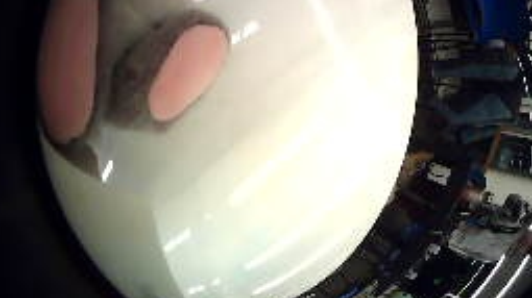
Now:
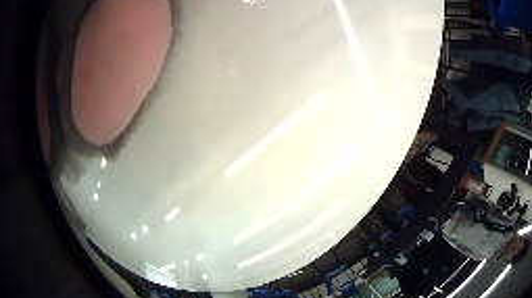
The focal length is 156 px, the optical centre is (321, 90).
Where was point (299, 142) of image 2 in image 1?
[313, 187]
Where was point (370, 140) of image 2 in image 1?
[362, 177]
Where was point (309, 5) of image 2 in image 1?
[316, 105]
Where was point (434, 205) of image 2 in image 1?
[438, 219]
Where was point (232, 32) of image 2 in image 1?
[271, 131]
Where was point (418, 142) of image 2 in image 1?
[415, 162]
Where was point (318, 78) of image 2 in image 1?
[323, 147]
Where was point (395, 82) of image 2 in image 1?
[377, 135]
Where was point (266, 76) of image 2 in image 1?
[292, 152]
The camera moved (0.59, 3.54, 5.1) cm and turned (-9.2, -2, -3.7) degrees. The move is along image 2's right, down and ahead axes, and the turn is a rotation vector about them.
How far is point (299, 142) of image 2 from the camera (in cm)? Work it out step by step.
Match in image 1: (313, 187)
Lens distortion: too large to triangulate
Depth ~ 9.4 cm
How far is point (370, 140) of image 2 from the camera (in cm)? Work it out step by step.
Match in image 1: (362, 177)
Lens distortion: too large to triangulate
Depth ~ 13.1 cm
